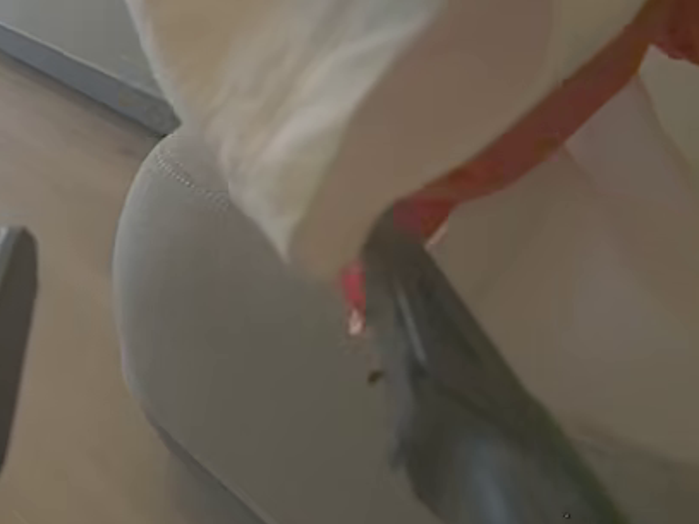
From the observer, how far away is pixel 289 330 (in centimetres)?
53.7

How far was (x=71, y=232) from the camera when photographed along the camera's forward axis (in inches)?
44.88

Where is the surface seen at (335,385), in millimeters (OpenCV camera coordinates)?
(-10, 72, 516)

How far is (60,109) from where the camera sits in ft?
4.814

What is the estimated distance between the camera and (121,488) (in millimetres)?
787

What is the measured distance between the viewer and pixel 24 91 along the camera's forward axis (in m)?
1.525

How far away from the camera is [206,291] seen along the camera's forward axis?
1.927ft

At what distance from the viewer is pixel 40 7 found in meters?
1.417

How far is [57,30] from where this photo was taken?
140.2 centimetres

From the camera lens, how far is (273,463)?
23.23 inches

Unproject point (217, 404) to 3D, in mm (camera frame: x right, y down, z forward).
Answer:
(-96, 102, 617)
